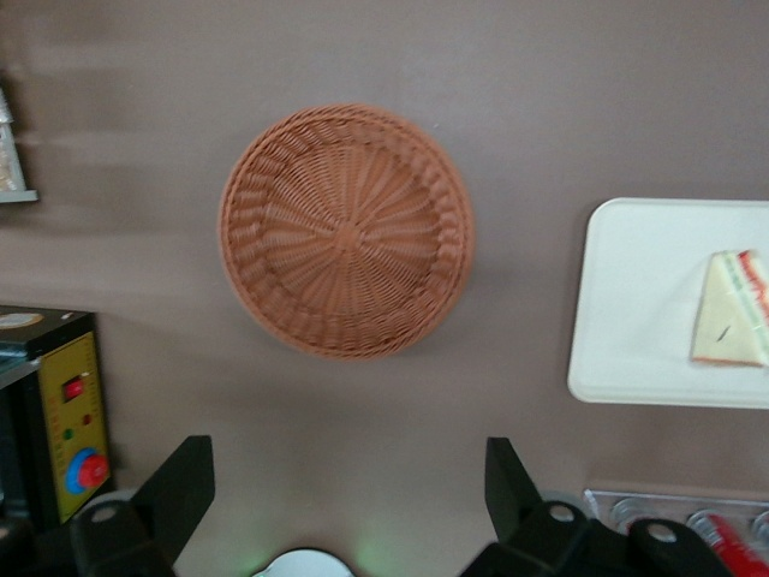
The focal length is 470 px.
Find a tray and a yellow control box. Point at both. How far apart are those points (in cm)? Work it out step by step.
Tray: at (631, 301), depth ≈ 58.6 cm
Yellow control box: at (66, 415), depth ≈ 58.4 cm
Offset across the image ≈ 72.8 cm
Depth offset = 58.6 − 58.4 = 0.2 cm
Total distance = √(offset across the image² + depth offset²) = √(72.8² + 0.2²) = 72.8 cm
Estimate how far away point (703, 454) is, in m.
0.64
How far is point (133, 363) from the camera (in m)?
0.65
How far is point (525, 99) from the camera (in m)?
0.53
